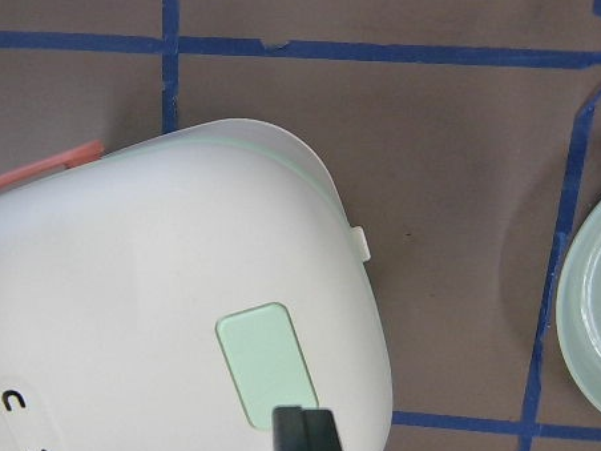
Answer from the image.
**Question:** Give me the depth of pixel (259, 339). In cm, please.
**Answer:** 21.0 cm

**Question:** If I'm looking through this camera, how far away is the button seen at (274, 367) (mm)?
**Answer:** 213 mm

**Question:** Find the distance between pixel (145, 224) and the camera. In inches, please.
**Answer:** 8.0 in

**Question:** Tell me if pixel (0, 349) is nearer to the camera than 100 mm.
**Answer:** No

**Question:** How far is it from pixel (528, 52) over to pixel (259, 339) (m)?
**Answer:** 0.250 m

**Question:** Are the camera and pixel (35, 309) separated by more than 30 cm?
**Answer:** No

